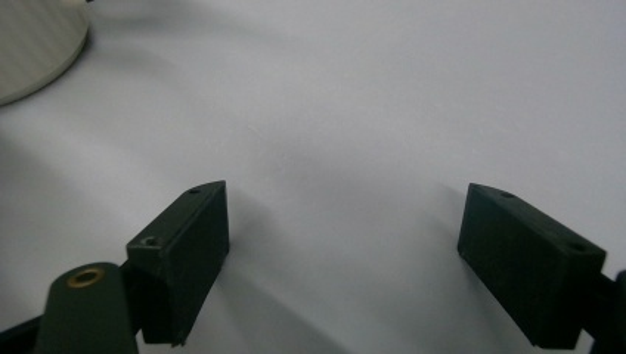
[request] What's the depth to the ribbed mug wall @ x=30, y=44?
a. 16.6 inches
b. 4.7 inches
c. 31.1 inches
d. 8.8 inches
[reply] b. 4.7 inches
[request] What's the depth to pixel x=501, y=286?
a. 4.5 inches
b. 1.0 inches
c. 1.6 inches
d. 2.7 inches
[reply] d. 2.7 inches
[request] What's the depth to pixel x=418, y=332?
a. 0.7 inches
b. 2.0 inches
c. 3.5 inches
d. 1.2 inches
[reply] c. 3.5 inches
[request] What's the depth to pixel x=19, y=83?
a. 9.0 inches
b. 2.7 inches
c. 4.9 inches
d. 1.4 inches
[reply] c. 4.9 inches
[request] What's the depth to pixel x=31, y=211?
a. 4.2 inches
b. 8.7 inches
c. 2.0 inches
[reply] a. 4.2 inches
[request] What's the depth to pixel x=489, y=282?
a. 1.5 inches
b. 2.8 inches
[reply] b. 2.8 inches
